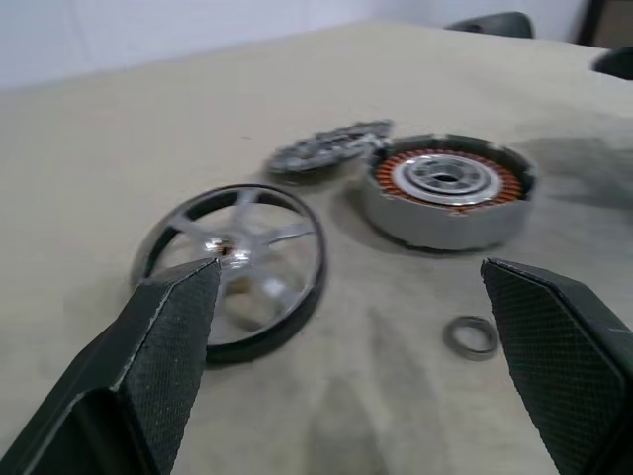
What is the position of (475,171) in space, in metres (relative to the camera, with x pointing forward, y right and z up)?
(0.215, 0.085, 0.037)

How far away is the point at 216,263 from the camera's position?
0.10 m

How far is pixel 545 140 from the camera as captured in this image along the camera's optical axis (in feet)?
0.97

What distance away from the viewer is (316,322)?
0.16m

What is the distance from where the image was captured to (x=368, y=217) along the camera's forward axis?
0.22 metres

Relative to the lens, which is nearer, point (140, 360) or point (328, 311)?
point (140, 360)

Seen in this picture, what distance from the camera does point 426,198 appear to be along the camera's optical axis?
0.19 m

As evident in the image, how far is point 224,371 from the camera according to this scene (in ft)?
0.47

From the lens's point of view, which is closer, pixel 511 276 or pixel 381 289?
pixel 511 276

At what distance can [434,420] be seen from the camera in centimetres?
12.9

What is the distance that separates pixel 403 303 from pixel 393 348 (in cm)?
2.5

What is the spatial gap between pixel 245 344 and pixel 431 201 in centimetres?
11.2

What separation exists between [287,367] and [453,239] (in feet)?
0.33

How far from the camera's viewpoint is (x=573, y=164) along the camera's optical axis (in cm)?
26.4

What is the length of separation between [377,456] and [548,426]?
6.0 centimetres

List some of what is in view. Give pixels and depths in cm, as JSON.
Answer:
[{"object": "rotor", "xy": [235, 259], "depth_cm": 15.1}]

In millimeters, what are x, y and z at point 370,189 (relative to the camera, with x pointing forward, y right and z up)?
(205, 26, 26)

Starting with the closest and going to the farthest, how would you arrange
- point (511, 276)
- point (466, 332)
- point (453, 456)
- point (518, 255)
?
point (511, 276), point (453, 456), point (466, 332), point (518, 255)
